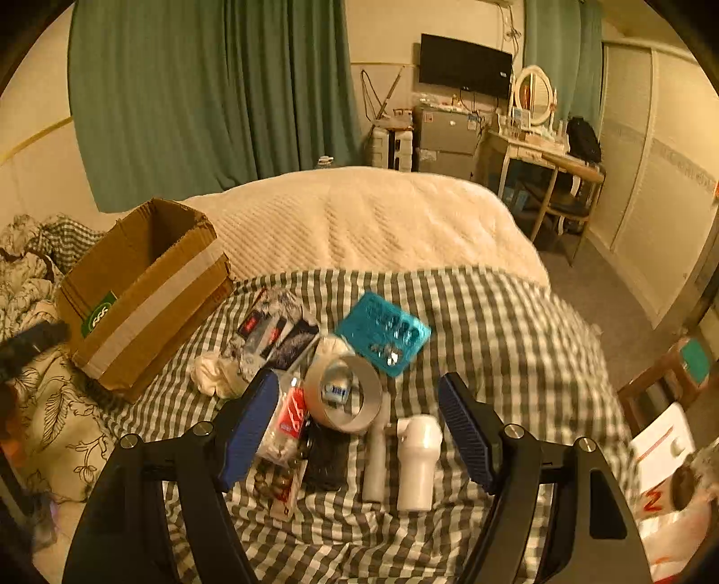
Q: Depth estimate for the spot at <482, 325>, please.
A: 27.3cm or so.
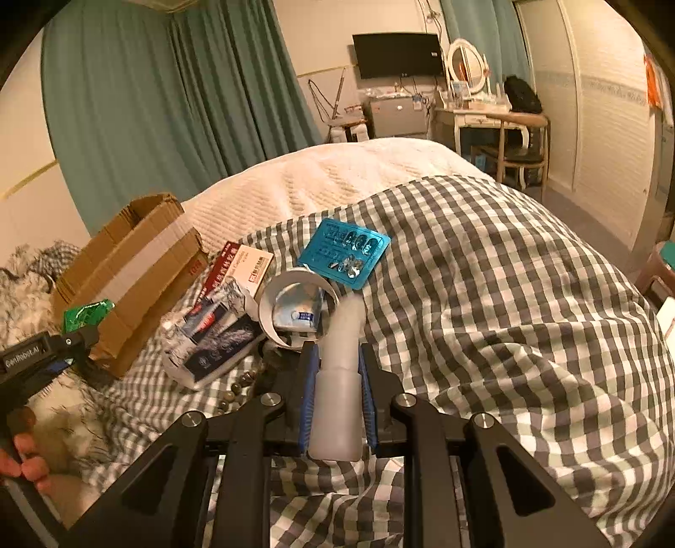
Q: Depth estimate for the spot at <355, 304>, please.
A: 15.0cm or so.
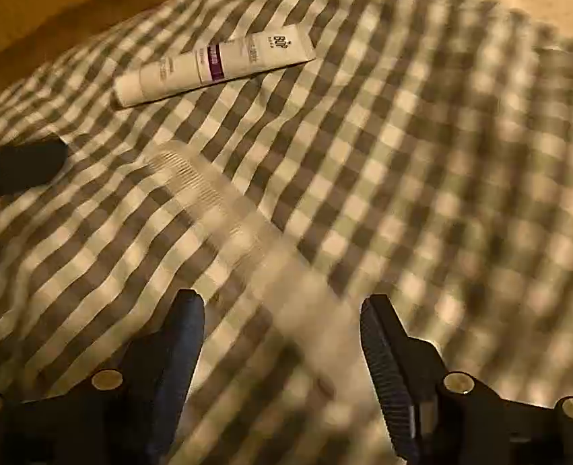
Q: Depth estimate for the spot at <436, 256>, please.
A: 15.7cm or so.
